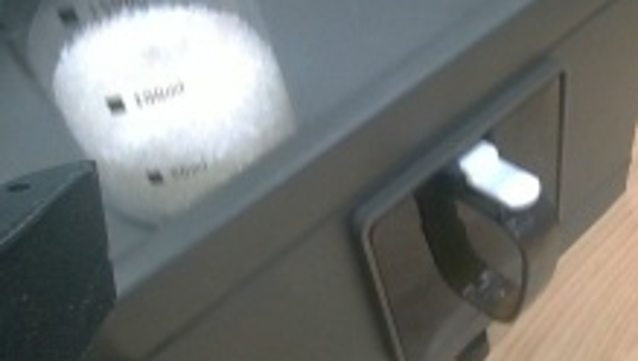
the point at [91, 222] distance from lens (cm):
9.2
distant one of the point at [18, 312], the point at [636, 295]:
point at [636, 295]
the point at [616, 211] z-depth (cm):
27.5
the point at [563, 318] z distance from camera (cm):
24.5
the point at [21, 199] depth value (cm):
8.2
